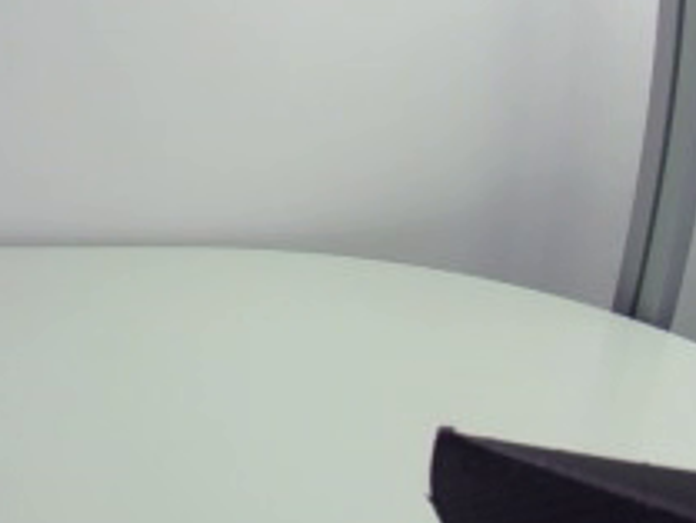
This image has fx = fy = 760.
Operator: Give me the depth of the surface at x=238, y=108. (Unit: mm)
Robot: 785 millimetres.
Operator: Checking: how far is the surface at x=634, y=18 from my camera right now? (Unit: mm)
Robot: 906 millimetres.
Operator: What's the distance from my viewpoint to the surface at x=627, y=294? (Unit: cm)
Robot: 75.3 centimetres.
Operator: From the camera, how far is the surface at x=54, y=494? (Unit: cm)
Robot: 36.6 centimetres.
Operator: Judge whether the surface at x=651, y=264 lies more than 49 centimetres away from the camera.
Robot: Yes.
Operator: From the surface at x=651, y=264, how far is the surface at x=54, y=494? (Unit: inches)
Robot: 23.5 inches.
